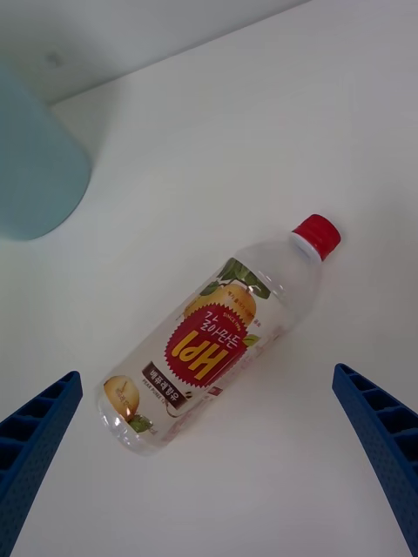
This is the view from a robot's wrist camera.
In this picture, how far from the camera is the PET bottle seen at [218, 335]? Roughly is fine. approximately 23 cm
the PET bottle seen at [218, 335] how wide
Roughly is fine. approximately 6 cm
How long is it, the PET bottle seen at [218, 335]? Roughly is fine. approximately 21 cm
